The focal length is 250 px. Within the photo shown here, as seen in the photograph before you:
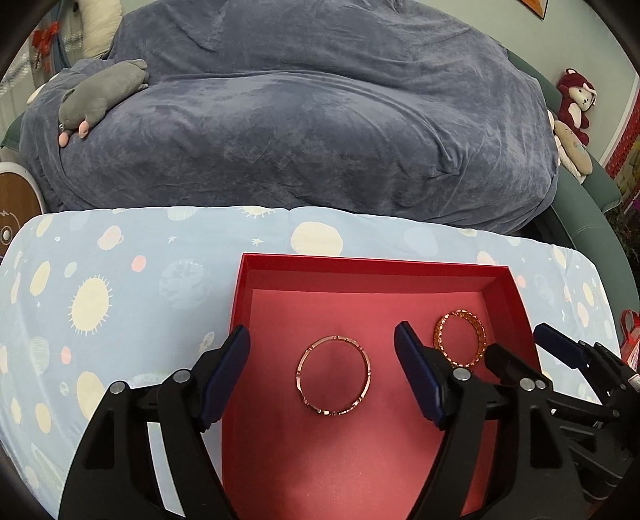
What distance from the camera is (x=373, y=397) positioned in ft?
0.527

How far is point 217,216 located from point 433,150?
0.626 meters

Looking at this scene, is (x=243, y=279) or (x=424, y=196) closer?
(x=243, y=279)

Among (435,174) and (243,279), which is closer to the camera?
(243,279)

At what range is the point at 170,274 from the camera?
198mm

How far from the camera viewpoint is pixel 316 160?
1.999 ft

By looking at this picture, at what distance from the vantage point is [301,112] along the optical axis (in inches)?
21.44

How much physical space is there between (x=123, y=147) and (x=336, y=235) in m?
0.702

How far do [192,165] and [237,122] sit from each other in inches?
6.70

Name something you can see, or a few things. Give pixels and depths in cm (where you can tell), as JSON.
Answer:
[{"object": "red tray", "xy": [372, 266], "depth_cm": 17.9}, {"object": "light blue cloth", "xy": [120, 288], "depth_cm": 17.9}, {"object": "blue-grey cover", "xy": [300, 112], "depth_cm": 54.4}, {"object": "grey plush toy", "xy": [100, 96]}, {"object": "chain bangle", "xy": [460, 338]}, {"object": "closed gold bangle", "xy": [334, 375]}]

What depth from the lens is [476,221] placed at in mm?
817

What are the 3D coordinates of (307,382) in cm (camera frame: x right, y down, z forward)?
(-0.9, 8.9, 16.3)

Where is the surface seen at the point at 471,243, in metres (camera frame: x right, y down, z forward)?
(0.189, -0.021, 0.268)

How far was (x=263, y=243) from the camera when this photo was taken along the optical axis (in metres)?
0.229

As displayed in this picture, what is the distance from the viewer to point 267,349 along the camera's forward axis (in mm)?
173

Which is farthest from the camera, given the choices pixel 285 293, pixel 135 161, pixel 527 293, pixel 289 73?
pixel 289 73

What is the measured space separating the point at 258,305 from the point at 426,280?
0.143 m

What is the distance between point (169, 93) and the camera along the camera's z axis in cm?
57.7
